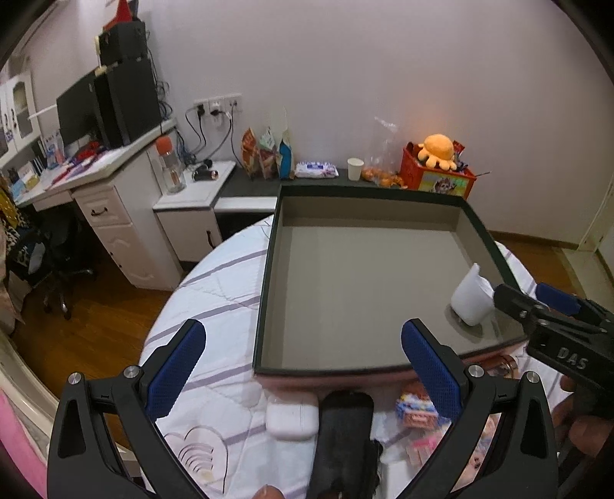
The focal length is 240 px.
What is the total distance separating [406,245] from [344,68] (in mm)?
900

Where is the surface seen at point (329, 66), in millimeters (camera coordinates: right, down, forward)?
(118, -786, 767)

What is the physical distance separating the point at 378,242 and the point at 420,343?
0.762 feet

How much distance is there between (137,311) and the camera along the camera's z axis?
3.334ft

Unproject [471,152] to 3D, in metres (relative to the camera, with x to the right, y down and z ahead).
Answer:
(0.910, -0.536, 0.942)

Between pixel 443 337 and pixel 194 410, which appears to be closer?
pixel 194 410

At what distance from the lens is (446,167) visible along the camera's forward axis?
0.82 m

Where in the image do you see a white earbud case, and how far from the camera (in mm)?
[292, 421], 151 mm

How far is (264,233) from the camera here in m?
0.33

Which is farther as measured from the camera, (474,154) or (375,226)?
(474,154)

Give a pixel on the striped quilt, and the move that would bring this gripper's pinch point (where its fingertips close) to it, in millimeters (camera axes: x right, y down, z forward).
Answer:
(215,284), offset (-101, 2, 135)

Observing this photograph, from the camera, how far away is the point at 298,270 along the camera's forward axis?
0.906 feet

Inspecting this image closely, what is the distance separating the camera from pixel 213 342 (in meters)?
0.21

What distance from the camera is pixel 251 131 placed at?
3.296ft

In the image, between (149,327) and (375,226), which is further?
(149,327)

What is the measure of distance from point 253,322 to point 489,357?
0.798 ft

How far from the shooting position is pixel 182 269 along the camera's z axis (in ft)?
3.89

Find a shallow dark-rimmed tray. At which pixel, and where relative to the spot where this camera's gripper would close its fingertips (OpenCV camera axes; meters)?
(268,268), offset (-0.030, -0.020, 0.087)

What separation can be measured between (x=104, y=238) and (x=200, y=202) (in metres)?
0.52

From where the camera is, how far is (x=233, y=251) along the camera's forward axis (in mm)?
300
